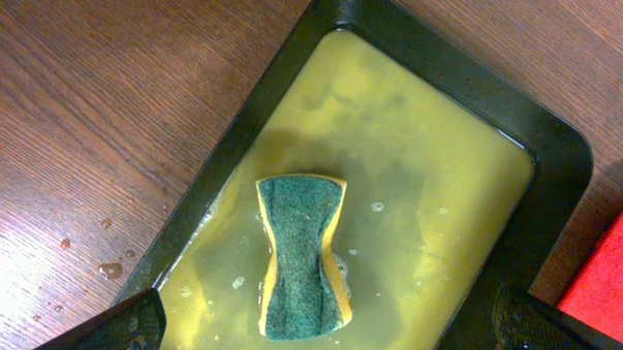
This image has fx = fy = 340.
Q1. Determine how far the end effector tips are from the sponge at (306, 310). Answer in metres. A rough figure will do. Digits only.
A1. 0.09

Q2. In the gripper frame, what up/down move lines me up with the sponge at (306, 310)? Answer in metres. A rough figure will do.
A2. down 0.07

